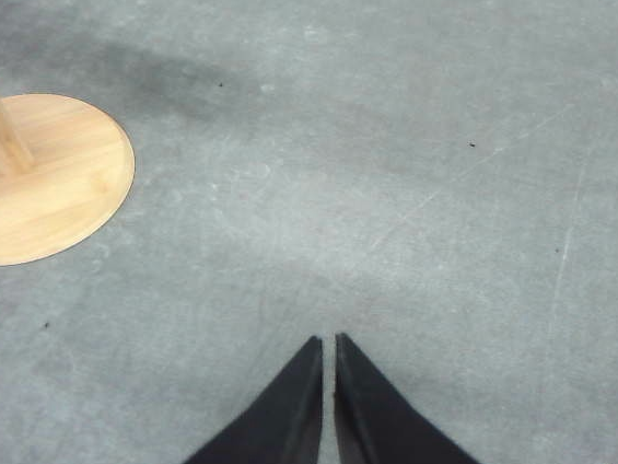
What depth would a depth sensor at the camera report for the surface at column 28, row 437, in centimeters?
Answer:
Approximately 28.0 cm.
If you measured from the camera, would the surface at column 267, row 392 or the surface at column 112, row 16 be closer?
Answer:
The surface at column 267, row 392.
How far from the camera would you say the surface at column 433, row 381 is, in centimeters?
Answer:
Approximately 31.0 cm.
